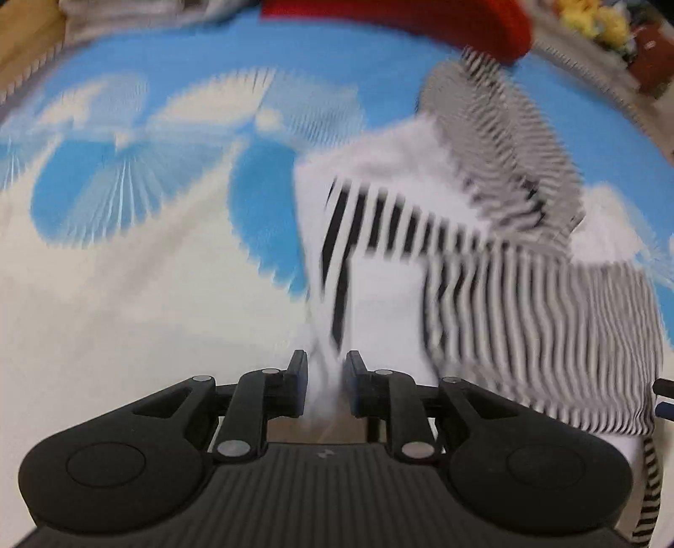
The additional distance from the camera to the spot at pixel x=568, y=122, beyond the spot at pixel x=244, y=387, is 13.6 inches.
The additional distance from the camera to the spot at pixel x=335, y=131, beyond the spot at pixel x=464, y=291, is 2.8 inches.
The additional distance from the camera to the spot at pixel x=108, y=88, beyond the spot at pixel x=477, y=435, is 11.3 inches.
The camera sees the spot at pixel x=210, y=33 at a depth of 17.3 inches.
